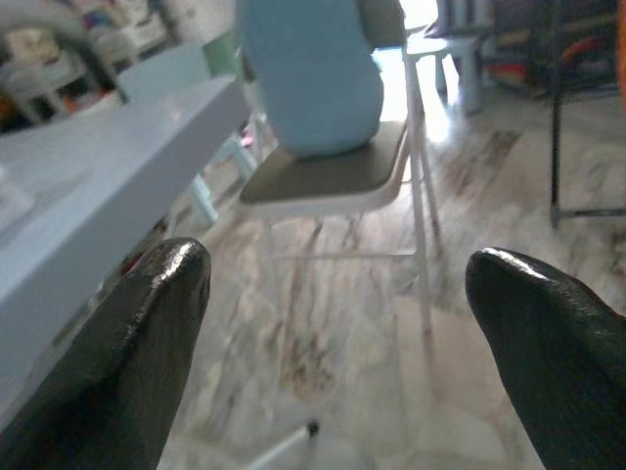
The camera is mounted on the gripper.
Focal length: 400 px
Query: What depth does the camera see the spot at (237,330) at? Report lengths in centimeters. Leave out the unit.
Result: 116.3
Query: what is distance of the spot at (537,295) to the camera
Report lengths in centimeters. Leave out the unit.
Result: 7.6
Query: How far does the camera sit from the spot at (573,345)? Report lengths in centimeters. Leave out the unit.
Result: 6.6
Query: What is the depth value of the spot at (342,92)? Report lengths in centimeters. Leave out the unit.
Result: 86.1
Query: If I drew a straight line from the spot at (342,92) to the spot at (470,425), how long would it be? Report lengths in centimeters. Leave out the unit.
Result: 74.2
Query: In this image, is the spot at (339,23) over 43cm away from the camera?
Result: Yes
